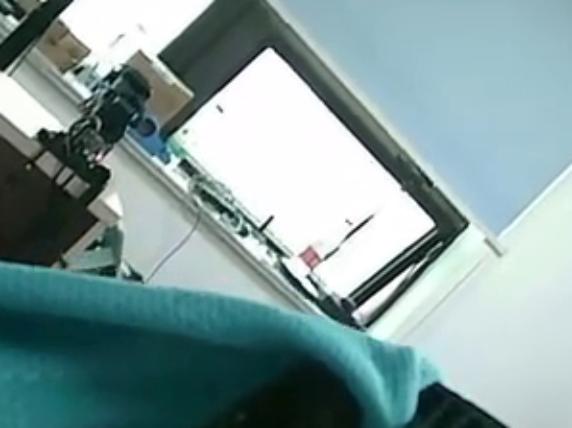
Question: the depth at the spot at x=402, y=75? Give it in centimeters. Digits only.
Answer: 250.9

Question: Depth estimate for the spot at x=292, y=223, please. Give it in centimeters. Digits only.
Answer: 269.4

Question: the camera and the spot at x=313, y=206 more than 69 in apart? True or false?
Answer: true

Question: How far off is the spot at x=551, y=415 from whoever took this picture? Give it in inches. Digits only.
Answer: 112.4

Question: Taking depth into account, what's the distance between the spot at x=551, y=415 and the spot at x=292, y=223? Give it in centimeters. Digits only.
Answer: 111.8

